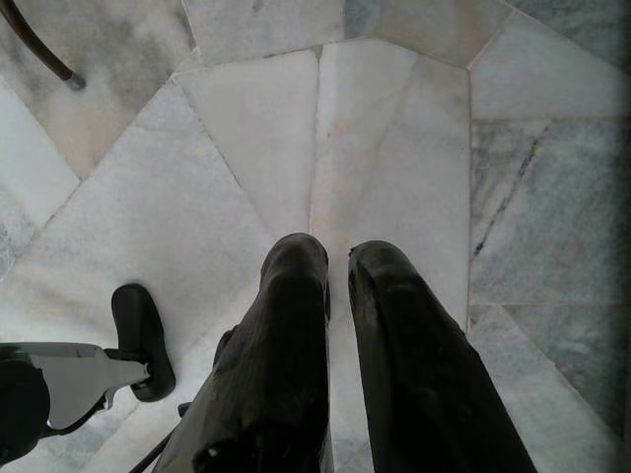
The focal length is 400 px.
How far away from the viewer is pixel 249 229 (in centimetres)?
65.1

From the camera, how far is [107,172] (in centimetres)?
66.3

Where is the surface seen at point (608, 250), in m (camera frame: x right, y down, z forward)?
(0.475, 0.028, 0.628)

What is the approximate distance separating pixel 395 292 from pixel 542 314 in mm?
678

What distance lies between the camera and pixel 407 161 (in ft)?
2.090

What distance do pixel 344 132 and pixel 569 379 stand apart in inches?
21.44

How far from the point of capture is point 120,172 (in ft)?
2.172

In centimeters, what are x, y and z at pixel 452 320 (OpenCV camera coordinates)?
(2.5, 1.6, 7.1)

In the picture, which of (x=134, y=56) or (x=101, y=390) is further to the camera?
(x=134, y=56)

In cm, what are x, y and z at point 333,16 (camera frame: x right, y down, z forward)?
(3.3, -35.3, 63.6)

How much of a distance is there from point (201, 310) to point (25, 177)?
15.07 inches

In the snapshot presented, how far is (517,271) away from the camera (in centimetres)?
63.5

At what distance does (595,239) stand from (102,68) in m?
0.861

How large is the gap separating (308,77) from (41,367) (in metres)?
0.528

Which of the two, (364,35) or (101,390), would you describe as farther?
(364,35)

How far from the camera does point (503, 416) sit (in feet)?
0.213

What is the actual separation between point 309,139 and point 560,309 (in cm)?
49.4

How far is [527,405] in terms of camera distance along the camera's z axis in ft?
2.101

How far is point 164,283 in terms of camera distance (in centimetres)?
66.3

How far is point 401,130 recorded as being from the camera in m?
0.636
